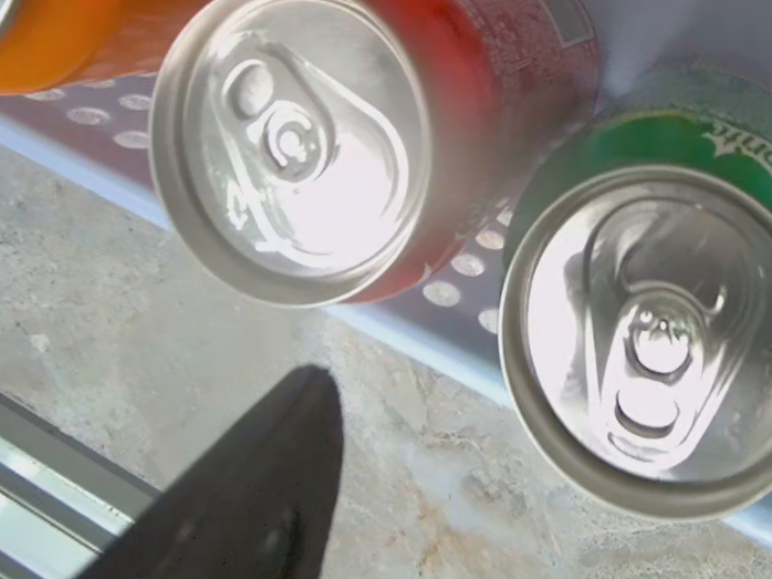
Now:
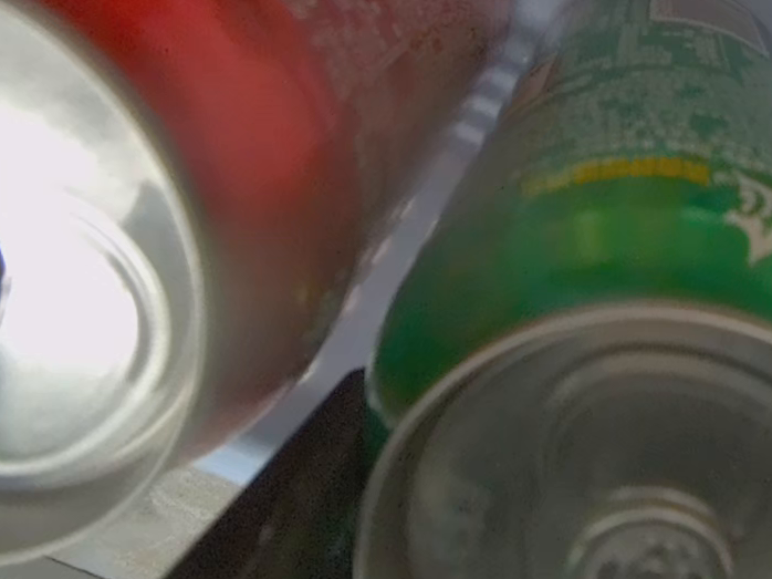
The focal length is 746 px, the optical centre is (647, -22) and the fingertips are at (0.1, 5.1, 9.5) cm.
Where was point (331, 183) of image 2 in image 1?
[489, 124]
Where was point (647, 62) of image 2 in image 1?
[679, 82]
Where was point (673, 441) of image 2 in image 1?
[677, 257]
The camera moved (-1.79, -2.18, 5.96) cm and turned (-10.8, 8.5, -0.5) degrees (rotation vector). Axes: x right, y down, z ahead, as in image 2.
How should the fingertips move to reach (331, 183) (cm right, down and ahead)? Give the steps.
Match in image 1: (489, 124)
Lens distortion: small
Corrected for the turn = (489, 124) rotated by (10.8, -8.5, 0.5) degrees = (372, -17)
Disparity in y = -17 - 183 = -200 px
Pixels from centre = -17 - (-22) = 5 px
Depth = (focal length * move down - pixels from centre * move ahead) / disparity = (746 * (-2.18) - 5 * 5.96) / (-200) = (-1626.28 - 29.8) / (-200) = -1656.08 / (-200) = 8.3 cm
Right of the camera ~ -3.5 cm
Down from the camera ~ 2.1 cm
From the fingertips = (right, down, depth) - fingertips = (-3.5, 2.1, 8.3) - (0.1, 5.1, 9.5) = (-3.6, -3.0, -1.2) cm
Between the fingers? no
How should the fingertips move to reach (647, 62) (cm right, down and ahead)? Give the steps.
Match in image 1: (679, 82)
Lens distortion: small
Corrected for the turn = (679, 82) rotated by (10.8, -8.5, 0.5) degrees = (568, -60)
Disparity in y = -60 - 62 = -122 px
Pixels from centre = -60 - (-22) = -38 px
Depth = (focal length * move down - pixels from centre * move ahead) / disparity = (746 * (-2.18) - (-38) * 5.96) / (-122) = (-1626.28 - (-226.48)) / (-122) = -1399.8 / (-122) = 11.5 cm
Right of the camera = (x - centre x) * depth / focal length = (647 - 647) * 11.5 / 746 = 0.0 cm
Down from the camera = (y - centre y) * depth / focal length = (62 - (-22)) * 11.5 / 746 = 1.3 cm
From the fingertips = (right, down, depth) - fingertips = (0.0, 1.3, 11.5) - (0.1, 5.1, 9.5) = (-0.1, -3.8, 2.0) cm
Between the fingers? no
